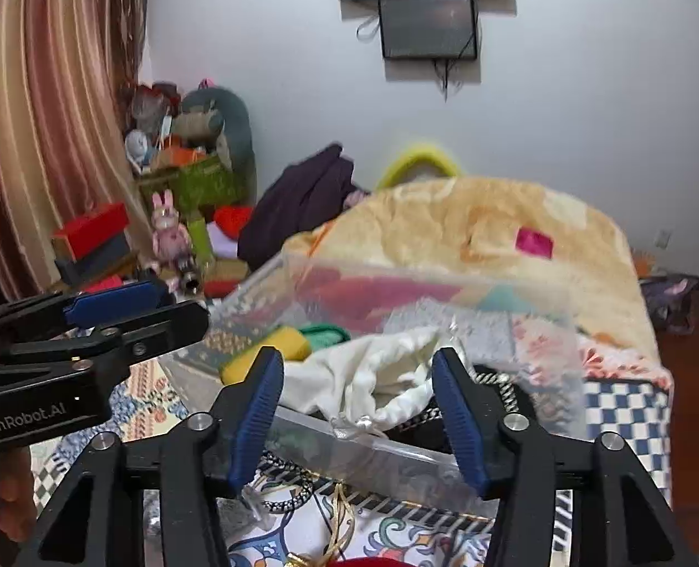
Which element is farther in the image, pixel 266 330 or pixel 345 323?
pixel 345 323

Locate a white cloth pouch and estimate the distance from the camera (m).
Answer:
(365, 377), 0.167 m

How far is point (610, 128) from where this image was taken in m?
1.04

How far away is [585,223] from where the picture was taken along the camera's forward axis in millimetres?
644

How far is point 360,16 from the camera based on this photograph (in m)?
1.18

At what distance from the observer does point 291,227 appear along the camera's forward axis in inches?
33.19

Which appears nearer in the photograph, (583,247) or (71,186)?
(583,247)

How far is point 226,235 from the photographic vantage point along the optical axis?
1.15 meters

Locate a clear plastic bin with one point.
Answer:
(421, 454)

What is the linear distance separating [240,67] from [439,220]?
1469 millimetres

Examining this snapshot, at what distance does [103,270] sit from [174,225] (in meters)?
0.31

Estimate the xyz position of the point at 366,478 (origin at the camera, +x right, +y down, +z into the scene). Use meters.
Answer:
(0.009, 0.113, 0.177)

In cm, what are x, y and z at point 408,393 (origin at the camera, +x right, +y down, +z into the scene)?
(3.1, 5.9, 17.6)

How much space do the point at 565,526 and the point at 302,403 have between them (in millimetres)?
191

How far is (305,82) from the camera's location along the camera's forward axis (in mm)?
1438

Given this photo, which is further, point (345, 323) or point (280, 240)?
point (280, 240)

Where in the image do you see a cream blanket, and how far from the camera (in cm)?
(476, 233), 68.2 cm

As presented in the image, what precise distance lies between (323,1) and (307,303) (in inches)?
61.17

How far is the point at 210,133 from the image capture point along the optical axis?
1540 mm

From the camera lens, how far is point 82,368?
7.4cm

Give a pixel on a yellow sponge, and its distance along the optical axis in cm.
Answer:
[292,344], 23.1 cm
